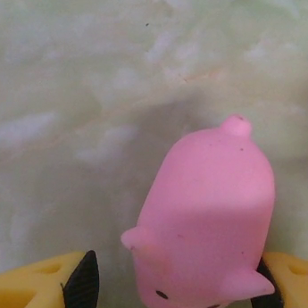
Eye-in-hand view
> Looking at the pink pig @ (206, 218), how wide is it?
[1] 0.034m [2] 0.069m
1
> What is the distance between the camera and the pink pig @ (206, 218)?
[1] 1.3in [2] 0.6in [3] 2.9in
3
